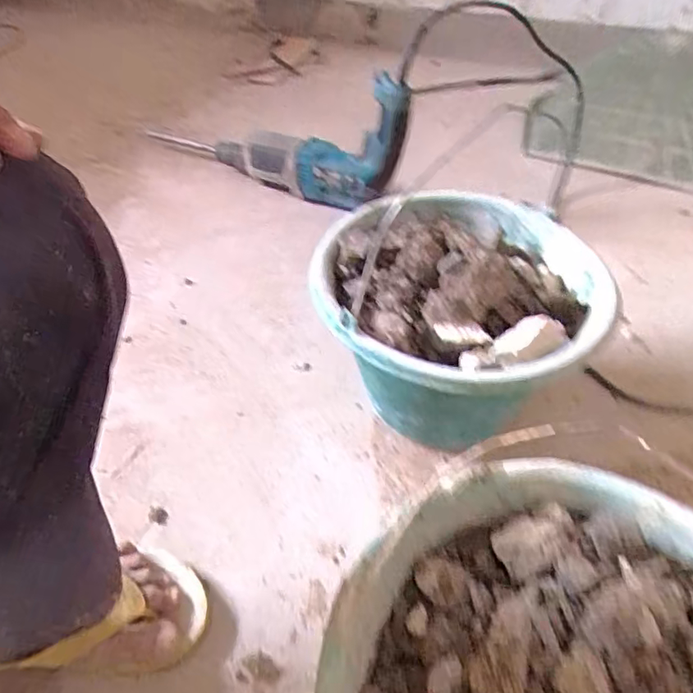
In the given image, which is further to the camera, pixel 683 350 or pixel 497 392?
pixel 683 350

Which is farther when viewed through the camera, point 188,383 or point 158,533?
point 188,383

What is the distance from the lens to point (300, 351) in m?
0.663

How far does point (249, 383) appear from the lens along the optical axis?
2.073ft

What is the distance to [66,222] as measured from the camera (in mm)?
203

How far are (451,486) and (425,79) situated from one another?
1168 mm

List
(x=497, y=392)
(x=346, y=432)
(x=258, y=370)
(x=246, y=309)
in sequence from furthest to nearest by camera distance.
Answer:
(x=246, y=309) > (x=258, y=370) > (x=346, y=432) > (x=497, y=392)

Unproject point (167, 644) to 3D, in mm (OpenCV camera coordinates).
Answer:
(-143, 238, 429)

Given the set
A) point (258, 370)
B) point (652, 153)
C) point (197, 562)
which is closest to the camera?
point (197, 562)

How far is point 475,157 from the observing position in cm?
112.2

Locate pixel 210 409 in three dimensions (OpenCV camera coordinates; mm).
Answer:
(-152, 70, 601)

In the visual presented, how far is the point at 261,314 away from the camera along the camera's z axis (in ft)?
2.346

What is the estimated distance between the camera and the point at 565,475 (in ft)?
1.150

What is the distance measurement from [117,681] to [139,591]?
6.4 centimetres

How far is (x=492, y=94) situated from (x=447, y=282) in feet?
3.322

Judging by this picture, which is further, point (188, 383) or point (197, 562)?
point (188, 383)

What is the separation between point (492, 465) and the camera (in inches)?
14.11

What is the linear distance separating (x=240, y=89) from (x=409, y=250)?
115.6cm

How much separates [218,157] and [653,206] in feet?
2.501

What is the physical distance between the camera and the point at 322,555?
49.4 centimetres

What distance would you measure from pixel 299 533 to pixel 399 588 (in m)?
0.189

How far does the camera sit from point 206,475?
54.9 cm

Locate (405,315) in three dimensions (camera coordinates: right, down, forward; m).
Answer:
(0.051, -0.027, 0.464)
